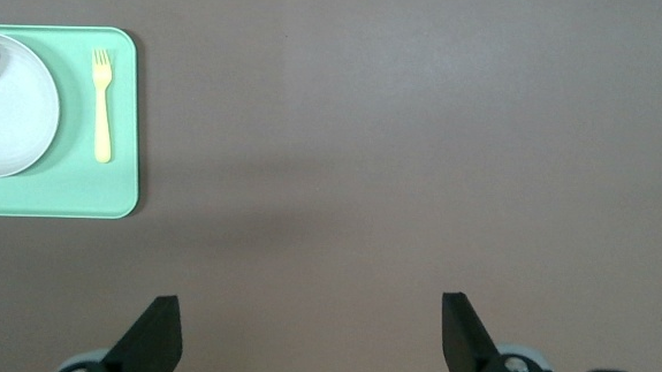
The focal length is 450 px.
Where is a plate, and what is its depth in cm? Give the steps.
Position in the image: (14, 101)
Opposite edges: (14, 39), (14, 173)
Apparent size = 173 - 39 = 134 px
Physical size ≈ 18.3 cm
Distance = focal length × physical size / apparent size = 450 × 18.3 / 134 = 61.5 cm
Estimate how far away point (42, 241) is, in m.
0.64
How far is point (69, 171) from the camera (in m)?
0.62
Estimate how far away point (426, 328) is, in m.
0.65
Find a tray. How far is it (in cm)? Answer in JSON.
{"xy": [66, 186], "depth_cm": 62.7}
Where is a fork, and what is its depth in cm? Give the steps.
Position in the image: (101, 65)
Opposite edges: (102, 50), (102, 162)
Apparent size = 162 - 50 = 112 px
Physical size ≈ 15.7 cm
Distance = focal length × physical size / apparent size = 450 × 15.7 / 112 = 63.1 cm
